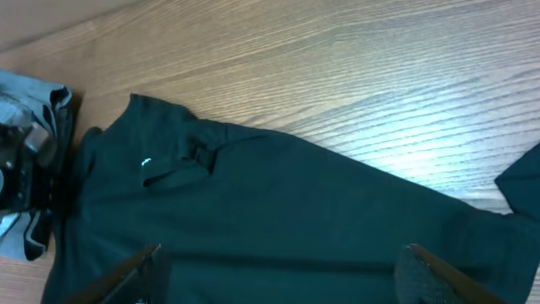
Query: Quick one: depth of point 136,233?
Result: 49.6 cm
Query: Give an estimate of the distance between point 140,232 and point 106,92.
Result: 26.2 cm
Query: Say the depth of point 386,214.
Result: 36.2 cm
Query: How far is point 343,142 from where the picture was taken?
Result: 39.7 cm
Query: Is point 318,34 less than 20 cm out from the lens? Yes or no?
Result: No
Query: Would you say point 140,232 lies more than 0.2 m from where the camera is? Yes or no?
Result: Yes
